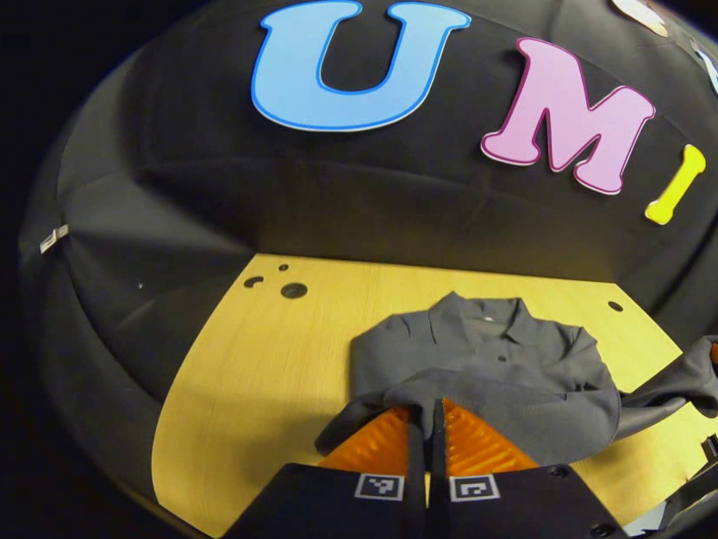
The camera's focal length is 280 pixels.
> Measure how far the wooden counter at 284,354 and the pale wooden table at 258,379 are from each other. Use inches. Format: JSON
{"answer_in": 2.7}
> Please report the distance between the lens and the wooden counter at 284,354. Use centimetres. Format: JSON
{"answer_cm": 41.5}
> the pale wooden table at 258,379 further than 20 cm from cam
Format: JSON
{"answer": true}
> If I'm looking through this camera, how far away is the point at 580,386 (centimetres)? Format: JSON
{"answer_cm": 30.5}
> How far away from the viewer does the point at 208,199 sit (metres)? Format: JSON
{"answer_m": 0.510}
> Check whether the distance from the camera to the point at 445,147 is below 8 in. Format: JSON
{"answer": false}
